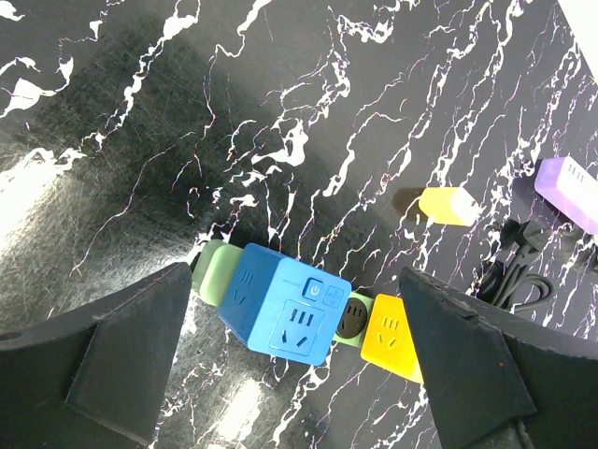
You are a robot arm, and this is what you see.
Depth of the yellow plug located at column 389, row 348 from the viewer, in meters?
0.307m

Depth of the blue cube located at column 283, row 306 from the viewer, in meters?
0.219m

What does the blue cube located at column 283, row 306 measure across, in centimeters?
7.7cm

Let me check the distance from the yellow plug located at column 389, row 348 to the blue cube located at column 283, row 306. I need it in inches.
5.3in

